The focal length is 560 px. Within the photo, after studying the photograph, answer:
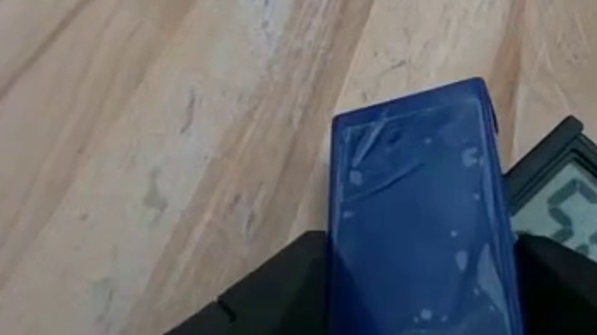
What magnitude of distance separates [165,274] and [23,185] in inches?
1.41

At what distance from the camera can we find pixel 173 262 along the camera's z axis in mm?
115

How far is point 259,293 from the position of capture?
78 millimetres

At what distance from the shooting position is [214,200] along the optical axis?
12.3 cm

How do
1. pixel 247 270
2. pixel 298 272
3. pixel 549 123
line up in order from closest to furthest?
pixel 298 272 < pixel 247 270 < pixel 549 123

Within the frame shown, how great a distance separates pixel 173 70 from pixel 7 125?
38mm

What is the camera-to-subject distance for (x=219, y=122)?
0.135 m

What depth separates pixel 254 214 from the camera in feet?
0.401

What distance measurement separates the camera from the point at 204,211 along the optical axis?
4.79 inches

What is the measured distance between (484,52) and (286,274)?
0.105 metres

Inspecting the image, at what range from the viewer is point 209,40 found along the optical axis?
149 mm

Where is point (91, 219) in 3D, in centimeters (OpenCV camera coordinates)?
(-4.2, 1.0, 11.8)

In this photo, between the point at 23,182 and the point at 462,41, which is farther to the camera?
the point at 462,41

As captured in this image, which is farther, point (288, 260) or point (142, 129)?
point (142, 129)

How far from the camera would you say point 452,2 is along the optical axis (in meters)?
0.169

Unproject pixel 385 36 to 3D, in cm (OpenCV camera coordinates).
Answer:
(2.5, -3.8, 15.7)

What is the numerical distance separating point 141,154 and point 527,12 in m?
0.125

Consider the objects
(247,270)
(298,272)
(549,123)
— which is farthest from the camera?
(549,123)

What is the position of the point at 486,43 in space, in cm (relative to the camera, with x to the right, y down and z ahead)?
(5.6, -3.7, 16.0)

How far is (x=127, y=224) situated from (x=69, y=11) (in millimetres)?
66

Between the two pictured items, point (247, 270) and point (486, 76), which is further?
point (486, 76)

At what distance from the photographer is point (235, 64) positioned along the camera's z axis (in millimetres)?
145

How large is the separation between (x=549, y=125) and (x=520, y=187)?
0.118 ft
